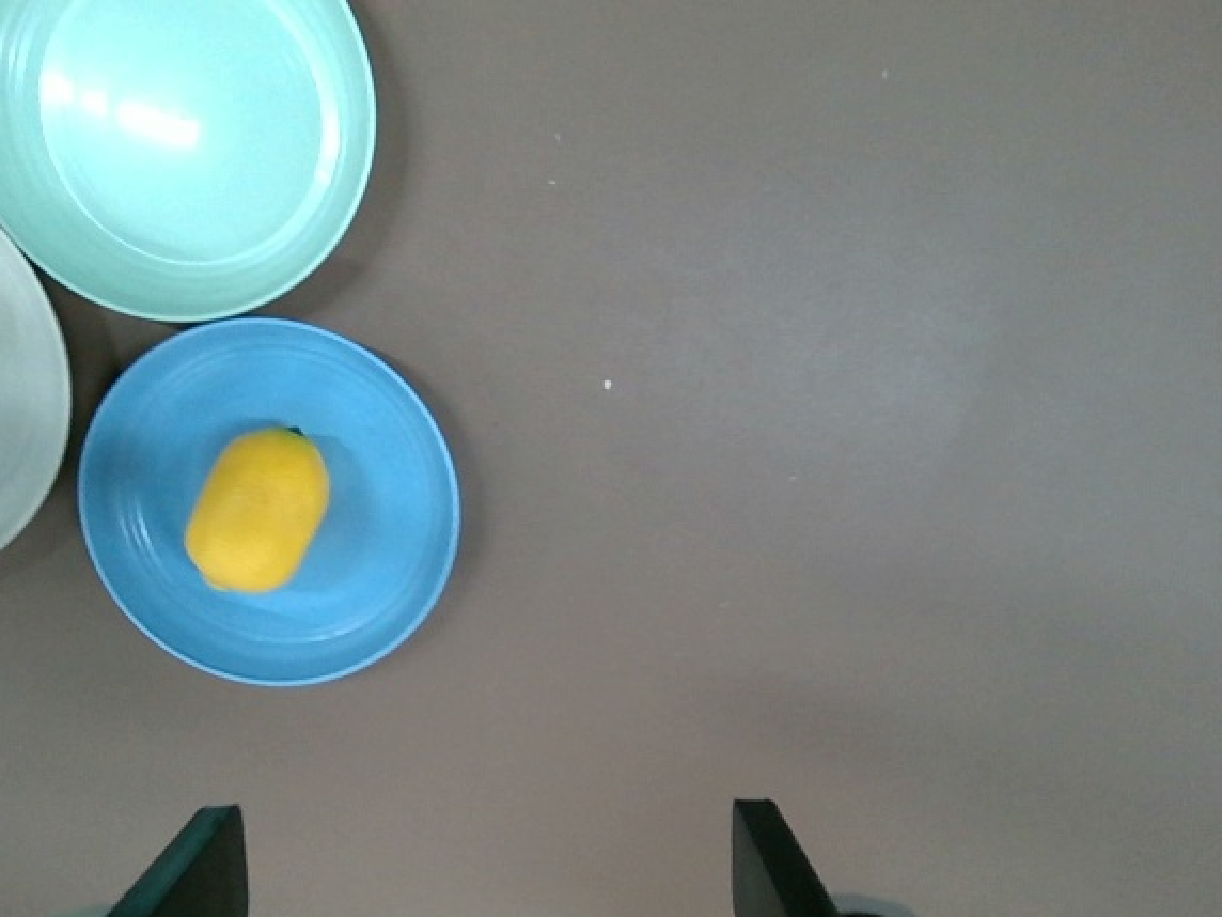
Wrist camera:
Input: If you moved each item into the custom-cut foam slot meant for the other, which would drop in easily, the lemon or the blue plate located at (389, 533)?
Output: The lemon
Input: Answer false or true: the lemon would be the shorter one if set beside the blue plate located at (389, 533).
Output: True
